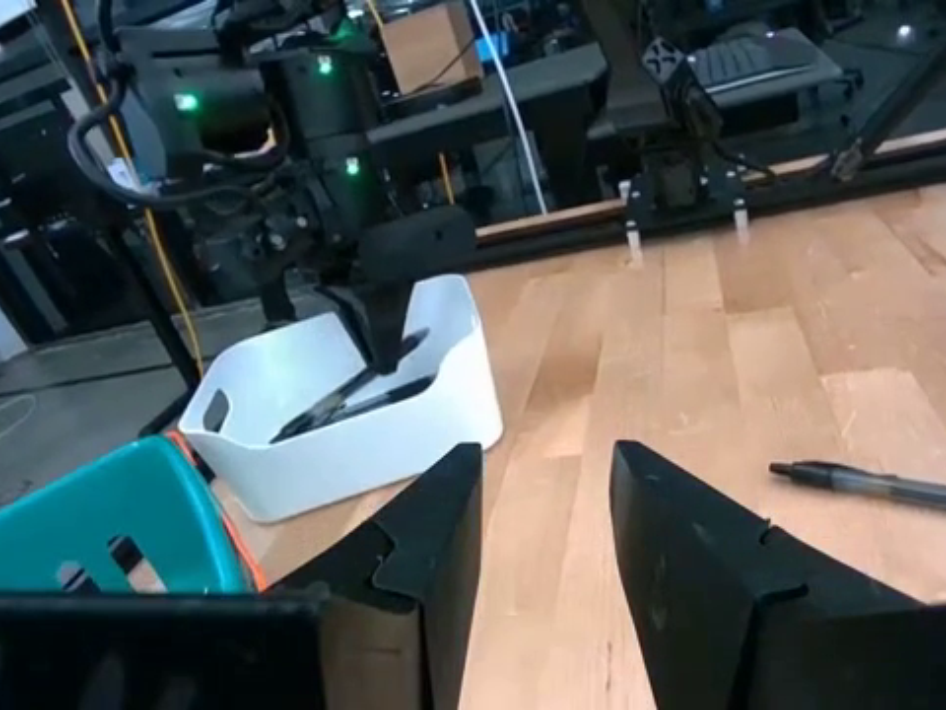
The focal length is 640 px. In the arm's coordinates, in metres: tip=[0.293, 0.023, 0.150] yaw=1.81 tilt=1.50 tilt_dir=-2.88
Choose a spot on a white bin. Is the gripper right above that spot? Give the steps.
White bin: at (282, 367)
Going straight down, the gripper lands: below the image
Error right in the image ≈ -0.207 m
Error up in the image ≈ 0.361 m
Image right, in the arm's axes = (cos(yaw), sin(yaw)) = (cos(1.81), sin(1.81)) = (-0.237, 0.972)
Image up, in the arm's axes = (-sin(yaw), cos(yaw)) = (-0.972, -0.237)
Move = error right · image right + error up · image up = -0.207 · (-0.237, 0.972) + 0.361 · (-0.972, -0.237) = (-0.302, -0.287) m
New position = tip + move = (0.293, 0.023) + (-0.302, -0.287) = (-0.009, -0.264) m
Length of the move = √((-0.302)² + (-0.287)²) = 0.417 m
Lined up (within 0.02 m)? 0.417 ≥ 0.02, so no
